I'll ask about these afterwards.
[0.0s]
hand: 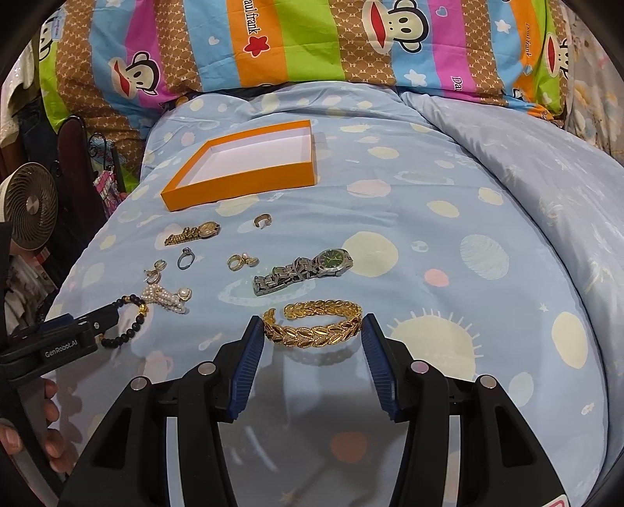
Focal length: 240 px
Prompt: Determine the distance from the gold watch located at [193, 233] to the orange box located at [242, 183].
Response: 3.2 in or so.

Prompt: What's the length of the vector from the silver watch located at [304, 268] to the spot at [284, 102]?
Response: 21.9 in

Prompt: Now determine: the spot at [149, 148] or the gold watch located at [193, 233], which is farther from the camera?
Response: That would be the spot at [149, 148].

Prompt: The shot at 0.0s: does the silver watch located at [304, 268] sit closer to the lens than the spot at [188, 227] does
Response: Yes.

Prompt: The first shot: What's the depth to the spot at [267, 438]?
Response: About 4.2 in from the camera.

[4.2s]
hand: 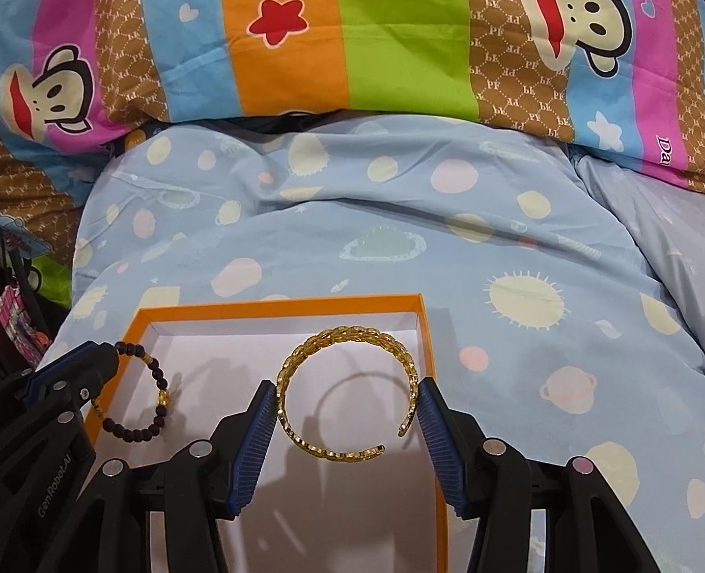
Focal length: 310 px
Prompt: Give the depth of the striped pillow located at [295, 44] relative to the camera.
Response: Looks like 10.9 in.

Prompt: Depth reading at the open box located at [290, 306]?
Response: It's roughly 7.6 in from the lens.

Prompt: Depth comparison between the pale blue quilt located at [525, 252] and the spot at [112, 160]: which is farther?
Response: The spot at [112, 160], it's more distant.

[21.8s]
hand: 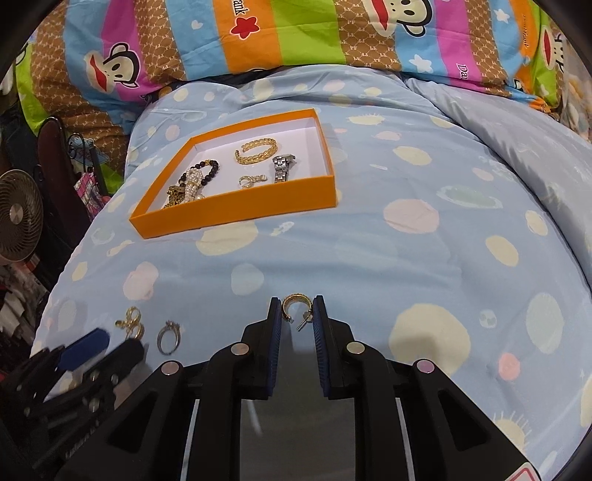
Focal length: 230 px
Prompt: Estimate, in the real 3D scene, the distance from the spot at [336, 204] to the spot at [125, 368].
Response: 7.7 in

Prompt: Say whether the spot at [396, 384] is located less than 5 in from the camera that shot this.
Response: Yes.

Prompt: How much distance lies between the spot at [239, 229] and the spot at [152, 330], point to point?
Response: They're about 4.2 in apart.

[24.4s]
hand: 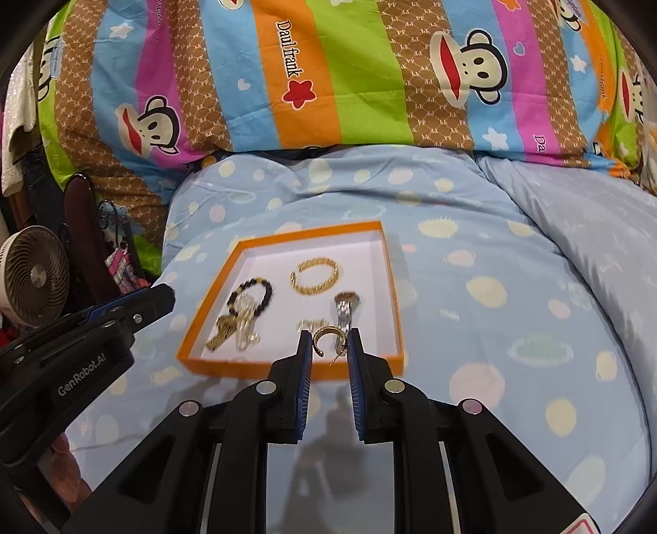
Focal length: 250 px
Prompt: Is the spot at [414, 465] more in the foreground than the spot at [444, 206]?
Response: Yes.

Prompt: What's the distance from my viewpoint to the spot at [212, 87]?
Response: 16.5 in, roughly.

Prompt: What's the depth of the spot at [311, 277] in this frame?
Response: It's about 12.0 in away.

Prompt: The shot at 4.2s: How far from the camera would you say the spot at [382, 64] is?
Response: I'd say 11.5 in.

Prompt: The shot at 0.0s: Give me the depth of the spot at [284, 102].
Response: About 20.9 in from the camera.

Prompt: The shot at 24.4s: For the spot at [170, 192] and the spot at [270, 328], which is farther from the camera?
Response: The spot at [170, 192] is farther.

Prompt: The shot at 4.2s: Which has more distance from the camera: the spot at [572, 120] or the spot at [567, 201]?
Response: The farther one is the spot at [572, 120].

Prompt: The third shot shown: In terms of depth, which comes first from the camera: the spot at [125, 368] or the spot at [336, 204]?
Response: Should be the spot at [125, 368].

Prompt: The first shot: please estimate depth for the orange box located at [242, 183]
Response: Its depth is about 10.5 in.

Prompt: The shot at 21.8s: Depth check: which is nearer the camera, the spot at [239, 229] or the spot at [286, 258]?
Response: The spot at [286, 258] is nearer the lens.

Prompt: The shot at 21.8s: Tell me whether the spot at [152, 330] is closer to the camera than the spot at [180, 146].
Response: Yes.

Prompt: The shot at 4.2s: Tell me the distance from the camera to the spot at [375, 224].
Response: Estimated at 10.9 in.

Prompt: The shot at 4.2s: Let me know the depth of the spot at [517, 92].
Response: It's about 11.8 in away.

